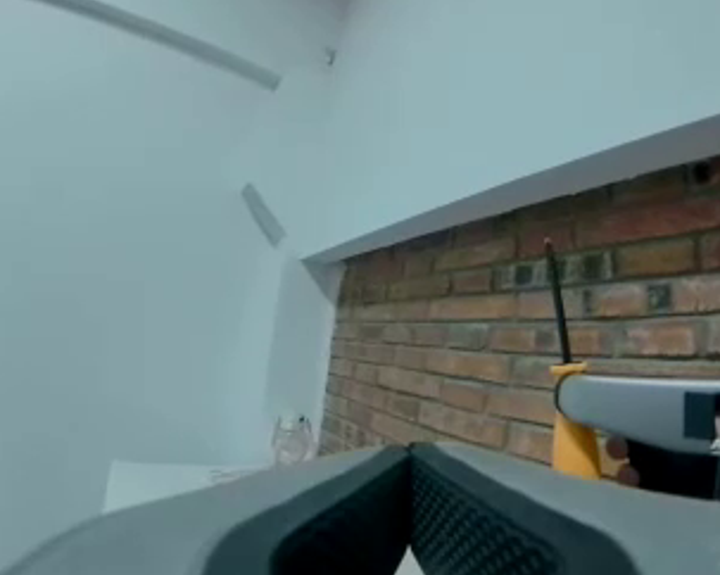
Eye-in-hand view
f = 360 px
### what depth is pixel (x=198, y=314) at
115 cm.

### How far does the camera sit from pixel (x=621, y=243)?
46 cm.

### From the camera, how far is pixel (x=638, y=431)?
13 cm.

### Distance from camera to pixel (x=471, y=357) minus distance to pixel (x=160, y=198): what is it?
-43 cm.

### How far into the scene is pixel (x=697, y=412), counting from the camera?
11 cm.

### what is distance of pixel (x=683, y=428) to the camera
11 cm.

